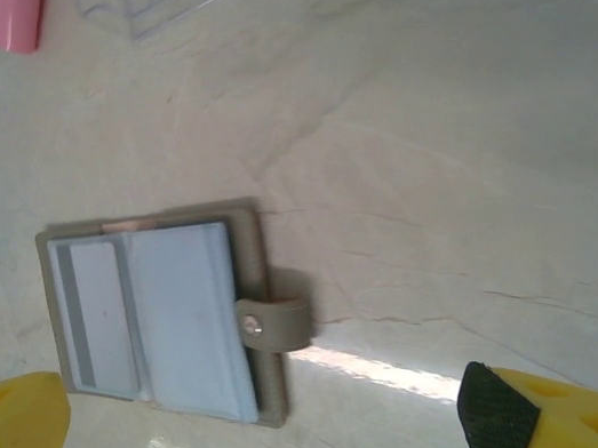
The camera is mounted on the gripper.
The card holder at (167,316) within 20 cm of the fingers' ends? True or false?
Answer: True.
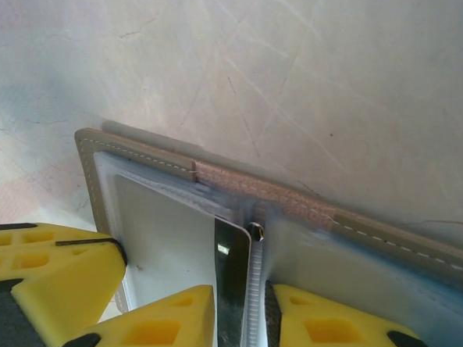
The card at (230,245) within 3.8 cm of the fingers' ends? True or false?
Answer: True.
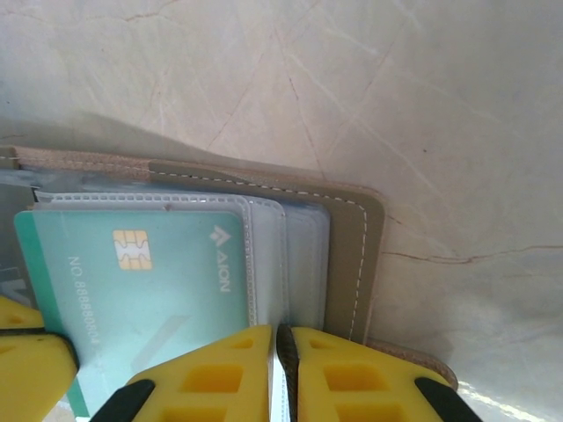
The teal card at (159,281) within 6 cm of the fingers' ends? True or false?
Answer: True.
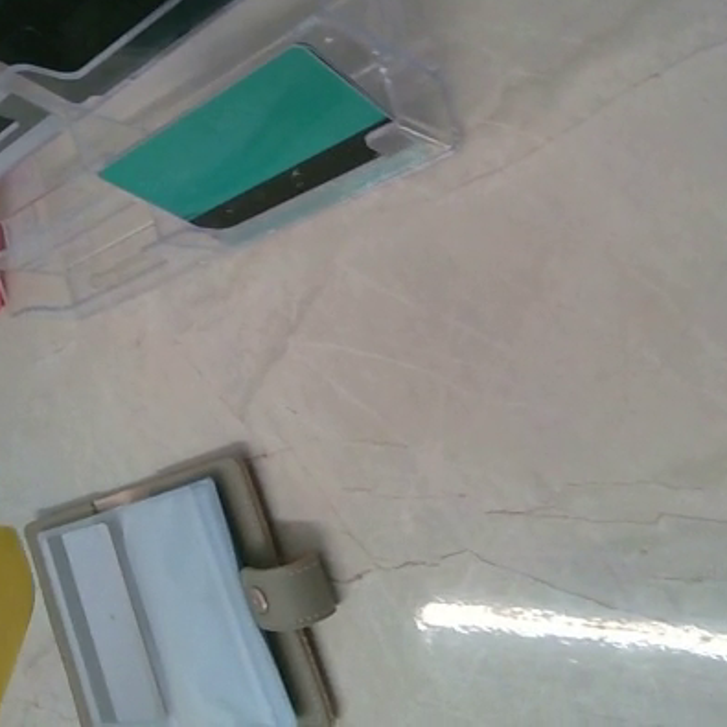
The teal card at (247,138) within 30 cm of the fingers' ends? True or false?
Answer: True.
